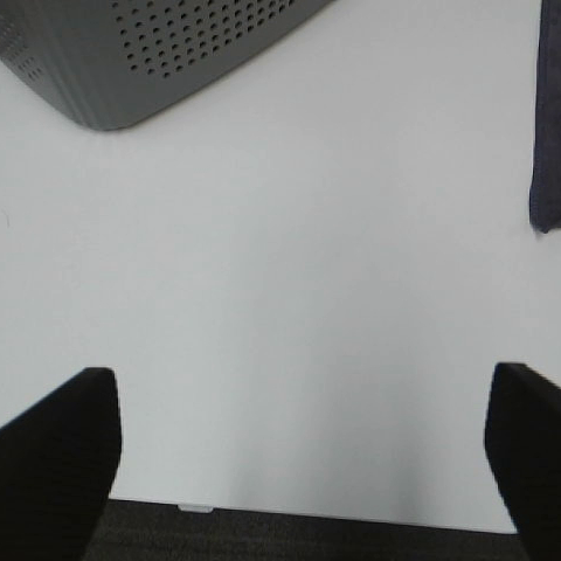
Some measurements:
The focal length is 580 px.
**Question:** Which direction, left or right, aligns the end effector with the grey perforated basket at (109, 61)?
Options: left | right
**Answer:** left

**Question:** Is the gripper going to be short of the grey perforated basket even after moving 0.4 metres in the direction it points?
Options: No | Yes
**Answer:** No

**Question:** My camera shows the grey perforated basket; should I move up or down in this frame to point straight at it?
Options: up | down
**Answer:** up

